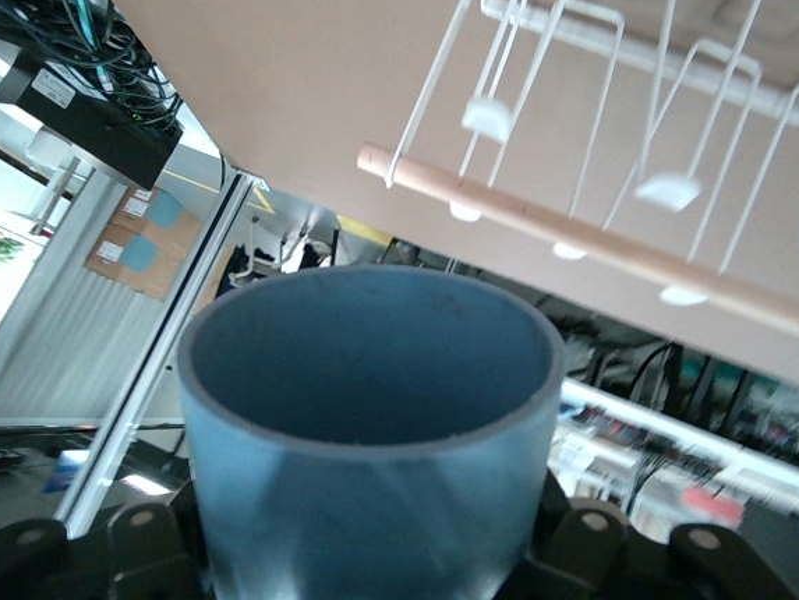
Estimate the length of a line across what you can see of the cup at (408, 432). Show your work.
True size: about 6.5 cm
Endpoints: (187, 432), (551, 432)
Size in the image = 551 - 187 = 364 px
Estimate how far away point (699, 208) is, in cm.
52.2
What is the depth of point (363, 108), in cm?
59.1
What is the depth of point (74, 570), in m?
0.101
